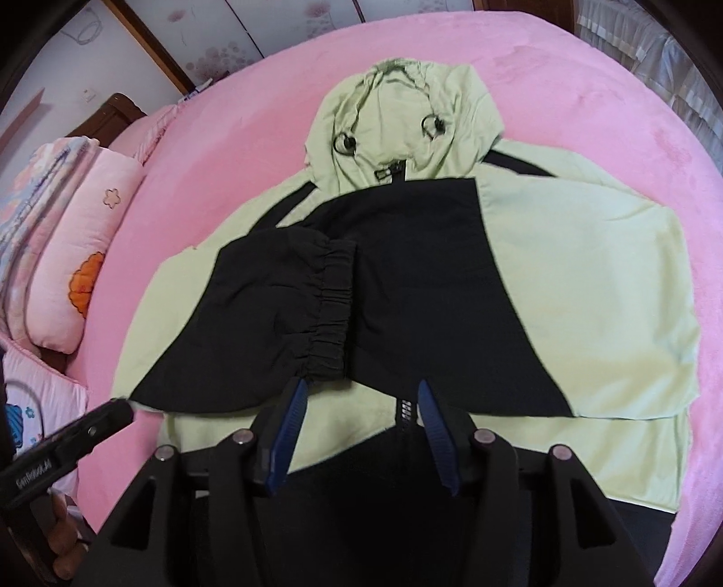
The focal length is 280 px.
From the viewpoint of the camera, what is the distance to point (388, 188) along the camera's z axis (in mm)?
224

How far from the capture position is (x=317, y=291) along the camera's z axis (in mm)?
198

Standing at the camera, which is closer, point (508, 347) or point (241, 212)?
point (508, 347)

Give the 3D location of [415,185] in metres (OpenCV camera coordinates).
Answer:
(0.045, -0.107, 0.216)

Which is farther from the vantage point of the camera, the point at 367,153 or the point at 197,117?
the point at 197,117

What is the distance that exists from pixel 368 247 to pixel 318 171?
4.65 inches

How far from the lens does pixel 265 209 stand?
10.85 inches

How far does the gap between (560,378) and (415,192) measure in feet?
0.593

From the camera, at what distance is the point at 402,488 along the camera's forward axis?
5.94 inches

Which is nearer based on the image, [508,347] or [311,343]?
[508,347]

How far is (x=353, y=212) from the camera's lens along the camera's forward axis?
8.97 inches

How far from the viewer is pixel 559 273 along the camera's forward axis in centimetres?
16.7

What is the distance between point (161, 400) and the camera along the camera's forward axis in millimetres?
192

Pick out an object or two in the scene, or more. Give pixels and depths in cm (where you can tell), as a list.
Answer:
- pink bed (588, 90)
- zipper (405, 411): 17.1 cm

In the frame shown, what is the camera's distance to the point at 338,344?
0.183m

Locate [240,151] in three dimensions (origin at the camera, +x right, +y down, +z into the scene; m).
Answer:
(-0.210, -0.272, 0.383)

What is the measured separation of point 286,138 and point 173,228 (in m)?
0.233

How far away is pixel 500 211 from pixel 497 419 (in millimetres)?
160
